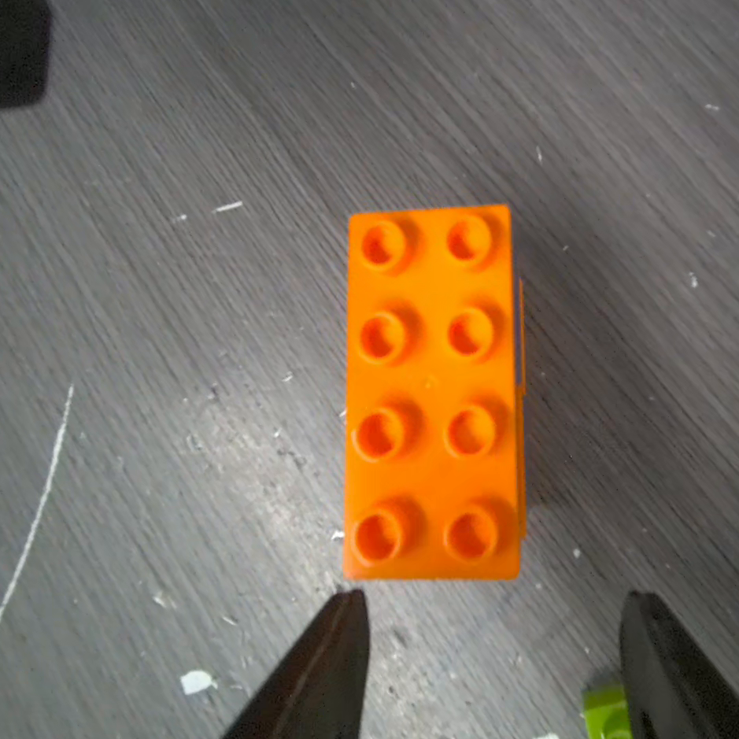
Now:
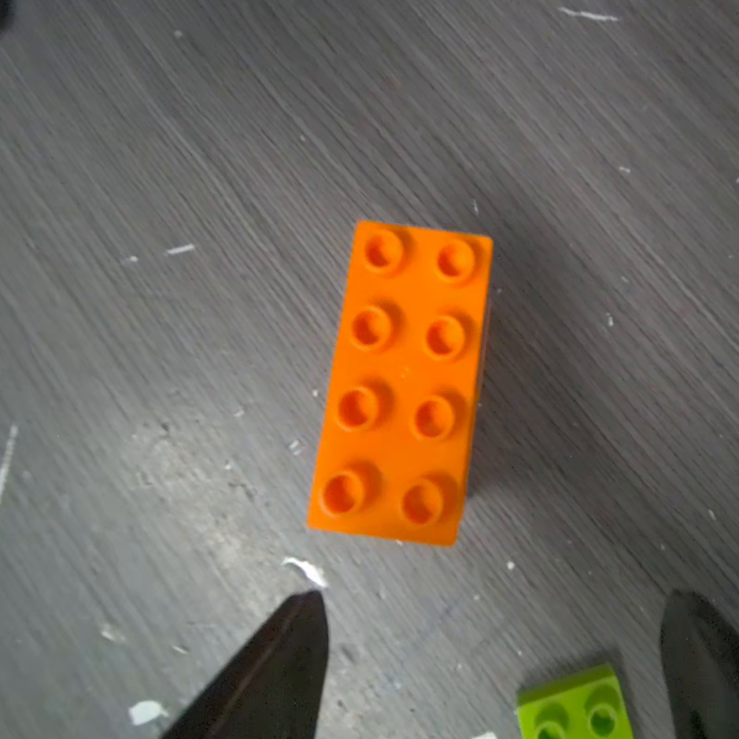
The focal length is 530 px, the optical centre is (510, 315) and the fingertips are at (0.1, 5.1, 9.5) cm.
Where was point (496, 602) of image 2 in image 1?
[561, 592]
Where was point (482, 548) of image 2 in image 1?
[544, 532]
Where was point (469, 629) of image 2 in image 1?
[530, 621]
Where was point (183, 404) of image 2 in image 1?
[232, 367]
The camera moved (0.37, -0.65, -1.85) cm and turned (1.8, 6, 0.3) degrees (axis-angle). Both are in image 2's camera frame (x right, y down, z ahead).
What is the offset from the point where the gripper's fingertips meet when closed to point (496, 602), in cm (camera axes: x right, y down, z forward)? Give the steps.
In image 1: (561, 592)
Lens distortion: small
With the camera's turn undone = (561, 592) rotated by (-1.8, -6, -0.3) degrees = (507, 612)
Disparity in x = 507 - 496 = 11 px
Pixels from centre = 507 - 510 = -3 px
Depth = (focal length * move right - pixels from centre * move ahead) / disparity = (530 * 0.37 - (-3) * (-1.85)) / 11 = (196.1 - 5.55) / 11 = 190.55 / 11 = 17.3 cm
Right of the camera ≈ -0.4 cm
Down from the camera ≈ 8.8 cm
From the fingertips = (right, down, depth) - fingertips = (-0.4, 8.8, 17.3) - (0.1, 5.1, 9.5) = (-0.5, 3.7, 7.8) cm
Would the fingertips close on that exact spot? no
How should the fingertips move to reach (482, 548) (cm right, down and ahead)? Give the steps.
In image 1: (544, 532)
Lens distortion: small
With the camera's turn undone = (544, 532) rotated by (-1.8, -6, -0.3) degrees = (490, 551)
Disparity in x = 490 - 482 = 8 px, too small to triangulate
Depth ≈ 16.8 cm
Right of the camera ≈ -0.9 cm
Down from the camera ≈ 6.9 cm
From the fingertips = (right, down, depth) - fingertips = (-0.9, 6.9, 16.8) - (0.1, 5.1, 9.5) = (-1.0, 1.8, 7.3) cm
Would the fingertips close on that exact spot? no
